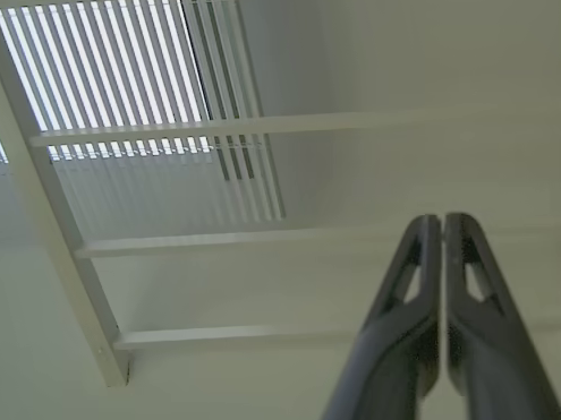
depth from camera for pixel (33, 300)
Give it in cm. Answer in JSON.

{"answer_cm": 121.3}

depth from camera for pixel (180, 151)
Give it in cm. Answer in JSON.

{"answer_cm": 112.3}

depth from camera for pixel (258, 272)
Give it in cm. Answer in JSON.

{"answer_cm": 108.9}

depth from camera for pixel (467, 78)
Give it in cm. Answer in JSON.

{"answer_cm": 94.0}

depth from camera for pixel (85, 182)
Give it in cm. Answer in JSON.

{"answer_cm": 119.7}

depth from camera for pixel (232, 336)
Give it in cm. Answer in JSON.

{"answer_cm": 103.7}

